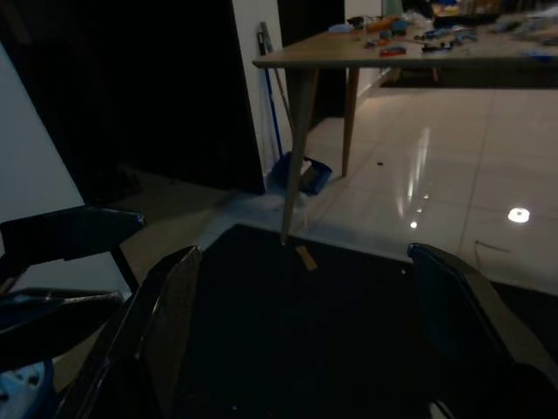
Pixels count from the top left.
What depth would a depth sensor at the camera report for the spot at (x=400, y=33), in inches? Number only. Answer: 43.3
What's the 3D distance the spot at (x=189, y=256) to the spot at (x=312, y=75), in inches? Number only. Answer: 41.4
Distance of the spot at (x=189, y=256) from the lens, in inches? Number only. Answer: 4.1
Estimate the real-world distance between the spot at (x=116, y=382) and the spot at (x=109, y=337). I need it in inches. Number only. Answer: 0.4
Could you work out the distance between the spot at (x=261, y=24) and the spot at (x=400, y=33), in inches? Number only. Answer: 25.8
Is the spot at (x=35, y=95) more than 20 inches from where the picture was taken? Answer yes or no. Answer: Yes.
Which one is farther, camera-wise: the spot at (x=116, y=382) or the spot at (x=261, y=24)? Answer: spot at (x=261, y=24)
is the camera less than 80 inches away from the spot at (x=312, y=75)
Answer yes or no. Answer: Yes.
